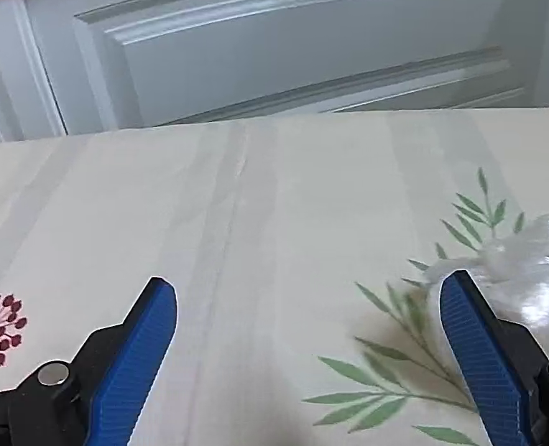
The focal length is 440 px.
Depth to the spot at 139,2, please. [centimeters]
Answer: Its depth is about 42.6 centimeters.
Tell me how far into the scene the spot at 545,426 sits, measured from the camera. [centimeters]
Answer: 6.4 centimeters or so.
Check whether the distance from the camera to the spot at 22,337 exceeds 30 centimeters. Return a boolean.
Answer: false
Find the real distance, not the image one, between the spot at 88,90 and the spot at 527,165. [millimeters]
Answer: About 460 millimeters.
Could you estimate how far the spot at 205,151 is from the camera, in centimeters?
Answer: Close to 28.7 centimeters.
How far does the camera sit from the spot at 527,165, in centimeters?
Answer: 23.6 centimeters, roughly.
